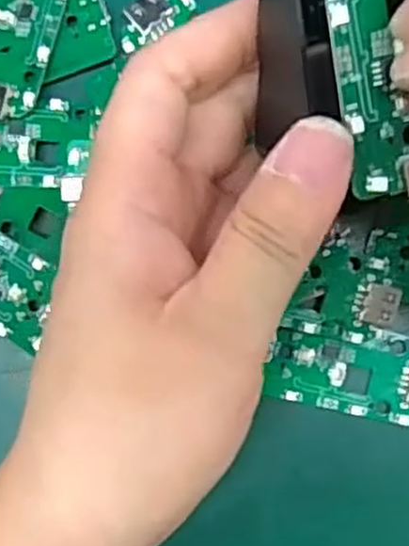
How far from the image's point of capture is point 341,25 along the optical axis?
159 millimetres

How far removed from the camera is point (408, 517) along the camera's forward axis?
0.256 meters

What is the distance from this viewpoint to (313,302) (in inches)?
9.84

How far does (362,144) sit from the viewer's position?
0.163 metres

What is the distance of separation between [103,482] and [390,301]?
0.441 feet

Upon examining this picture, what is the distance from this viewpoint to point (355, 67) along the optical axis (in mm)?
161

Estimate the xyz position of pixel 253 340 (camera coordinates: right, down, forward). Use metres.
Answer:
(0.010, 0.013, 0.148)

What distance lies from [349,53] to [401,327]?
0.375 ft

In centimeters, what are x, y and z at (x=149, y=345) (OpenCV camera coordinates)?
(-1.1, 1.4, 14.3)

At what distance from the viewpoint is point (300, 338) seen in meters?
0.251

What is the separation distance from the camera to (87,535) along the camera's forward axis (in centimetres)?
14.7

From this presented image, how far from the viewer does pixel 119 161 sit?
15.9 cm

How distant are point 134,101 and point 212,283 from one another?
4.5 centimetres

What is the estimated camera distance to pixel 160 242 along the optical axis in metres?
0.154

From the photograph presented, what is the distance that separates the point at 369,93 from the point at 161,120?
4.4 cm

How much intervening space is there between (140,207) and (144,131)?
0.72 inches

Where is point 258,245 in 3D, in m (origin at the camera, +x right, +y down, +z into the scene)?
(0.011, -0.005, 0.154)

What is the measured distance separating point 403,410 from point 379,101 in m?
0.121
